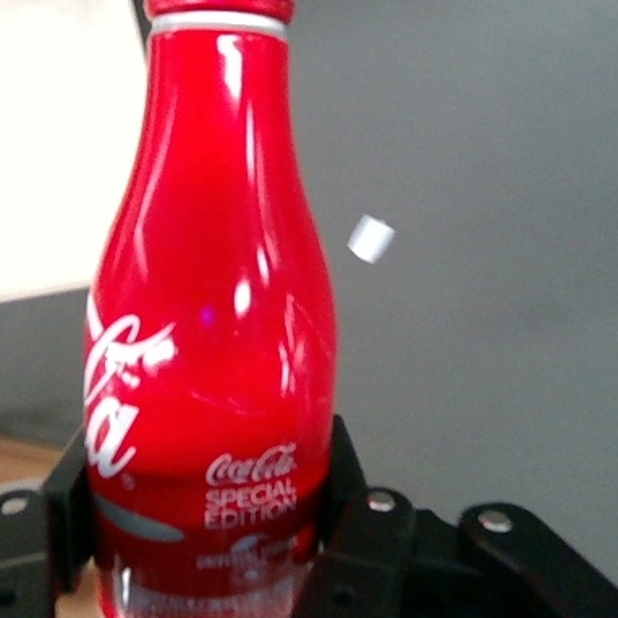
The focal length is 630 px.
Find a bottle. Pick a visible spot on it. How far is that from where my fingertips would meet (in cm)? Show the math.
Where the fingertips would meet: at (206, 446), depth ≈ 15.5 cm
Bottle: at (214, 311), depth ≈ 10.6 cm
Ahead = object depth − fingertip depth = 10.6 − 15.5 = -4.9 cm
Right of the fingertips ≈ 0.4 cm
Down from the fingertips ≈ -4.0 cm
Distance = √(ahead² + right² + down²) = √((-4.9)² + 0.4² + (-4.0)²) = 6.3 cm
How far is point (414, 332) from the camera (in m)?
0.465
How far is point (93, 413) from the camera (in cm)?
11.5
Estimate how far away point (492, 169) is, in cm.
43.0
